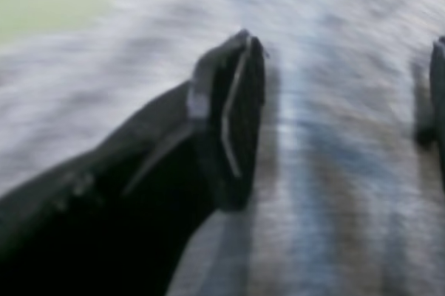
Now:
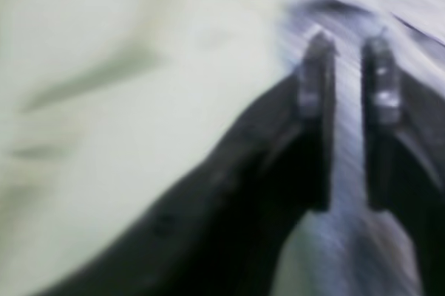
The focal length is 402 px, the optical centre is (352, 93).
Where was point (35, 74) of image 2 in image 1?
out of view
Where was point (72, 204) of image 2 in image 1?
out of view
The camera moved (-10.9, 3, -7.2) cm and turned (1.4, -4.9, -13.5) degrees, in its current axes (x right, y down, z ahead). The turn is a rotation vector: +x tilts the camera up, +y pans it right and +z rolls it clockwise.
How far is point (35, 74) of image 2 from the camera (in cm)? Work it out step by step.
In image 1: out of view, so can't triangulate
Depth ≈ 21.6 cm
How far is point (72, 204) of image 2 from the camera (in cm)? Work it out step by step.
In image 1: out of view, so can't triangulate
Depth ≈ 19.8 cm
